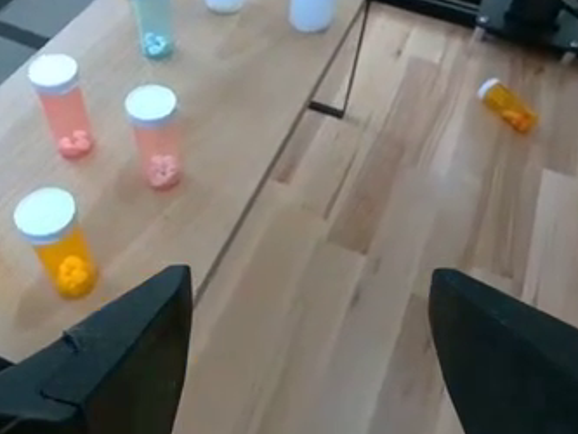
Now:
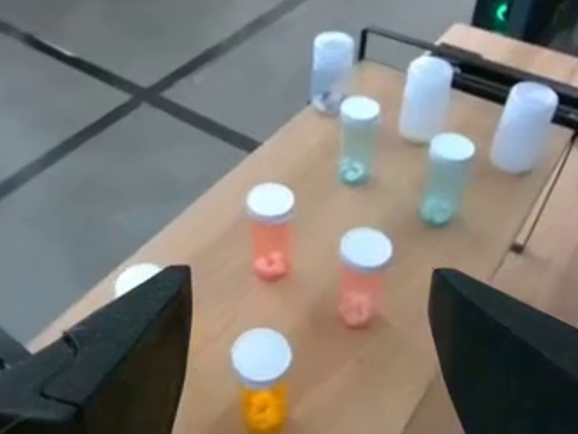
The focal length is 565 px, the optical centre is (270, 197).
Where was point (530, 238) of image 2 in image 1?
[348, 103]
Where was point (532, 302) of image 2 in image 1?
[353, 160]
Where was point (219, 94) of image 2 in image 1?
[61, 11]
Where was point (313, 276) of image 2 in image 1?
[118, 149]
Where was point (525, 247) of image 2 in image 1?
[344, 111]
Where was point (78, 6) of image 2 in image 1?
out of view
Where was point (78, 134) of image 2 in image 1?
out of view
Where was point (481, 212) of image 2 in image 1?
[282, 71]
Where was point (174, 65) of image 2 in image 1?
out of view
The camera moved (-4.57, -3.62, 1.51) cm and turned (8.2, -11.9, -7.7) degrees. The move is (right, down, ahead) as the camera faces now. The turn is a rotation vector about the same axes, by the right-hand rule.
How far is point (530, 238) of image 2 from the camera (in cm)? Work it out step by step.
Same point in image 1: (348, 103)
Lens distortion: small
Without the rotation = (348, 103) rotated by (-8.2, 11.9, 7.7) degrees = (478, 202)
Shift in x = 478 − 530 = -52 px
Pixels from centre = 478 − 270 = 208 px
Depth = (focal length × move right − pixels from centre × move ahead) ÷ shift = (565 × (-4.57) − 208 × 1.51) ÷ (-52) = (-2582.05 − 314.08) ÷ (-52) = -2896.13 ÷ (-52) = 55.7 cm
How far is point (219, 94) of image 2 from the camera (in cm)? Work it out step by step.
Same point in image 1: (61, 11)
Lens distortion: small
Without the rotation = (61, 11) rotated by (-8.2, 11.9, 7.7) degrees = (210, 87)
Shift in x = 210 − 219 = -9 px, too small to triangulate
Depth by eye ≈ 229.7 cm
